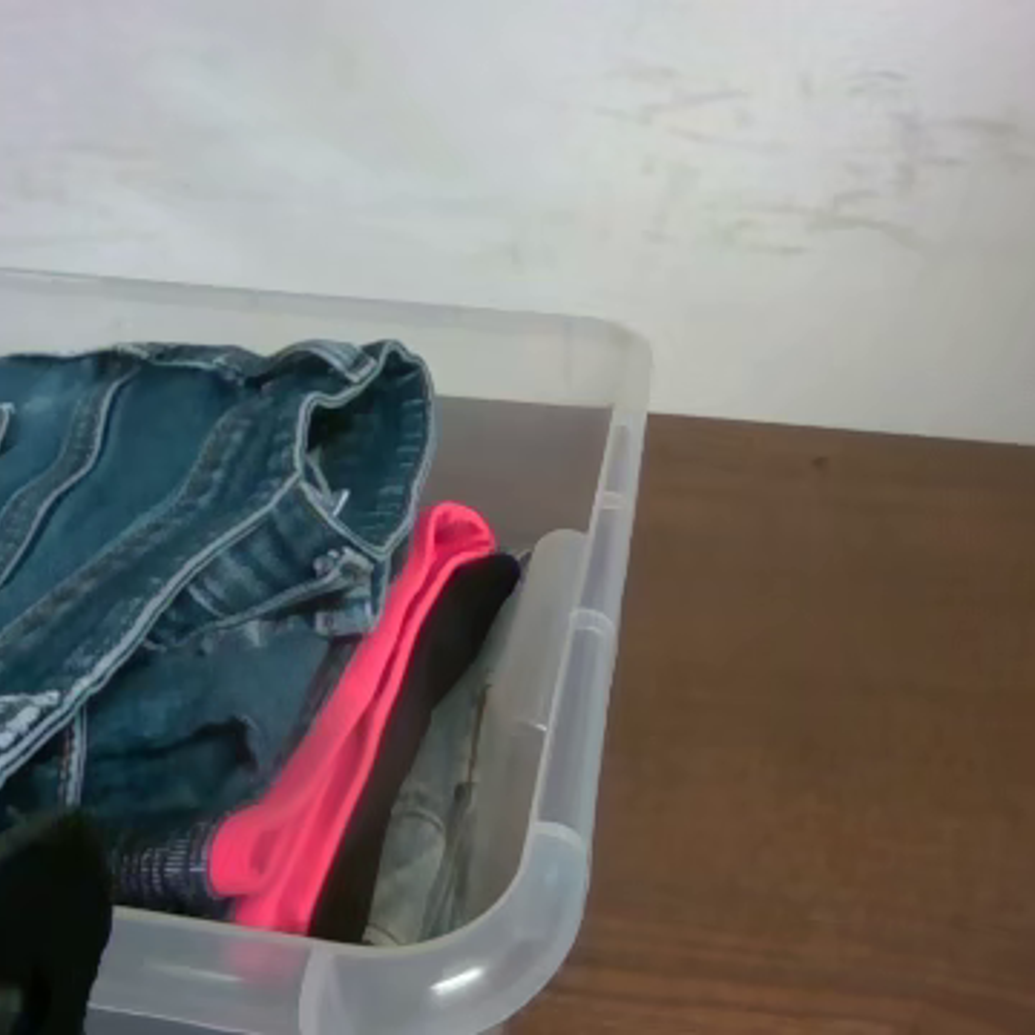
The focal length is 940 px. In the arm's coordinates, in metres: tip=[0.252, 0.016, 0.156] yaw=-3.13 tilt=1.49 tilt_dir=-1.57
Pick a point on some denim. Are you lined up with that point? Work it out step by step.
Denim: pixel (202, 518)
Where the gripper would land, going straight down: below the picture
Error right in the picture ≈ -0.093 m
Error up in the picture ≈ 0.155 m
Picture right, in the arm's axes = (cos(yaw), sin(yaw)) = (cos(-3.13), sin(-3.13)) = (-1.000, -0.012)
Picture up, in the arm's axes = (-sin(yaw), cos(yaw)) = (0.012, -1.000)
Move = error right × picture right + error up × picture up = -0.093 × (-1.000, -0.012) + 0.155 × (0.012, -1.000) = (0.095, -0.154) m
Goal = tip + move = (0.252, 0.016) + (0.095, -0.154) = (0.347, -0.138) m
Length of the move = √(0.095² + (-0.154)²) = 0.181 m
Lined up (within 0.02 m)? 0.181 ≥ 0.02, so no
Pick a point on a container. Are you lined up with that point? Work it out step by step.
Container: pixel (541, 375)
Where the gripper would land, going straight down: below the picture
Error right in the picture ≈ -0.002 m
Error up in the picture ≈ 0.271 m
Picture right, in the arm's axes = (cos(yaw), sin(yaw)) = (cos(-3.13), sin(-3.13)) = (-1.000, -0.012)
Picture up, in the arm's axes = (-sin(yaw), cos(yaw)) = (0.012, -1.000)
Move = error right × picture right + error up × picture up = -0.002 × (-1.000, -0.012) + 0.271 × (0.012, -1.000) = (0.005, -0.271) m
Goal = tip + move = (0.252, 0.016) + (0.005, -0.271) = (0.257, -0.255) m
Length of the move = √(0.005² + (-0.271)²) = 0.271 m
Lined up (within 0.02 m)? 0.271 ≥ 0.02, so no
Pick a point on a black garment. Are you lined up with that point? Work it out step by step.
Black garment: pixel (452, 633)
Where the gripper would land, going straight down: below the picture
Error right in the picture ≈ -0.026 m
Error up in the picture ≈ 0.169 m
Picture right, in the arm's axes = (cos(yaw), sin(yaw)) = (cos(-3.13), sin(-3.13)) = (-1.000, -0.012)
Picture up, in the arm's axes = (-sin(yaw), cos(yaw)) = (0.012, -1.000)
Move = error right × picture right + error up × picture up = -0.026 × (-1.000, -0.012) + 0.169 × (0.012, -1.000) = (0.028, -0.169) m
Goal = tip + move = (0.252, 0.016) + (0.028, -0.169) = (0.280, -0.153) m
Length of the move = √(0.028² + (-0.169)²) = 0.171 m
Lined up (within 0.02 m)? 0.171 ≥ 0.02, so no
